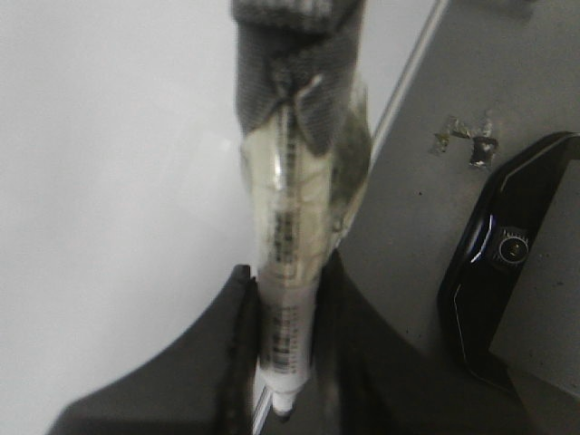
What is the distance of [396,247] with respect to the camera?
102.7cm

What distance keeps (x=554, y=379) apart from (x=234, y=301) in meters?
0.662

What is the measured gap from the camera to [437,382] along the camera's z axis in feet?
0.232

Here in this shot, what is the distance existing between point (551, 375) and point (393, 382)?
2.217 ft

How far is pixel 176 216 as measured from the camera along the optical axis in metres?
0.289

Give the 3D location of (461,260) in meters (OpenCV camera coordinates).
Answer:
(0.359, 0.133, 0.937)

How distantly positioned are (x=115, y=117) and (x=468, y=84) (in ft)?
3.087

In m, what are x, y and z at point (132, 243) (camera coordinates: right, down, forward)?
(-0.097, 0.028, 0.274)

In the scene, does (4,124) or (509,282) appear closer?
(4,124)

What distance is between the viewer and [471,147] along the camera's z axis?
1.005 meters

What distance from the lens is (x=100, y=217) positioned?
25.7 centimetres

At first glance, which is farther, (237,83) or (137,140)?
(137,140)

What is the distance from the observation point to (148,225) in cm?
27.8

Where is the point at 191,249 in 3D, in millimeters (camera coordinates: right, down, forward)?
(-68, 36, 305)

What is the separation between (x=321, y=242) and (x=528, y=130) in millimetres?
1029

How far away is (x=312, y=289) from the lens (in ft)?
0.351

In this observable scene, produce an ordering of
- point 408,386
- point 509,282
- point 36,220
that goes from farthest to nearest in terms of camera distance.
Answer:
1. point 509,282
2. point 36,220
3. point 408,386

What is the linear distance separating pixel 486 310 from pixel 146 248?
2.443 ft

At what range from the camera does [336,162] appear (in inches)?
3.81

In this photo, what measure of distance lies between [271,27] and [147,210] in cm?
21.9

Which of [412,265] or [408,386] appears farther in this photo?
[412,265]

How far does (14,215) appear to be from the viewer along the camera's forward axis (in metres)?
0.228

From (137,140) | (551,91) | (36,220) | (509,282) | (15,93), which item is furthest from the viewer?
(551,91)
